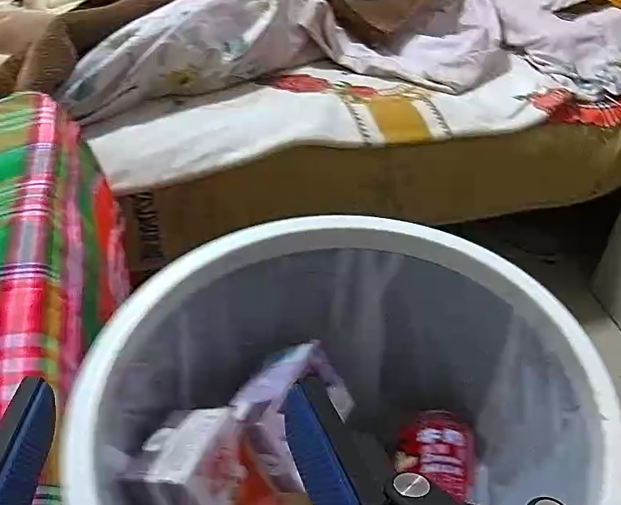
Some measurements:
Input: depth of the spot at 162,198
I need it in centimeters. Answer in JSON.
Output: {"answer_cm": 58.2}
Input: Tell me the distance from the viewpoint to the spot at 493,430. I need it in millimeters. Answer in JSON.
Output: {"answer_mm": 264}
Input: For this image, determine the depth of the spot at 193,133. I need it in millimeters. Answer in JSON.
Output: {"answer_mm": 605}
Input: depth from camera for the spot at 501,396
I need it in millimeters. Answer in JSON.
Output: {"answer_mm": 260}
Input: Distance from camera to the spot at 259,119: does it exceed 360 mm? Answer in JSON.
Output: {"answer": true}
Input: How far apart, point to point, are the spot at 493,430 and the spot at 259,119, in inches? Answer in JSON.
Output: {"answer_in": 19.2}
